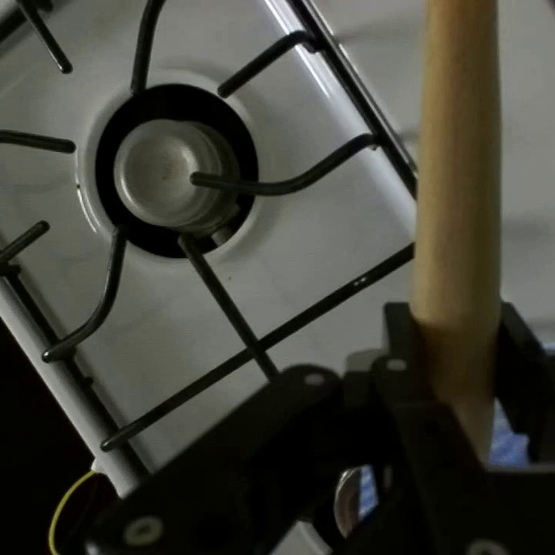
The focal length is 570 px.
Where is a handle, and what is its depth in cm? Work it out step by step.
Location: (457, 233)
Edges: (416, 230), (500, 230)
Size in pixels = 500 - 416 = 84 px
True size ≈ 2.2 cm
Depth = focal length × true size / size in pixels = 570 × 2.2 / 84 = 14.9 cm
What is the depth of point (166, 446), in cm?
35.1
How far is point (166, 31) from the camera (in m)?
0.321
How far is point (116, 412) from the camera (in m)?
0.344
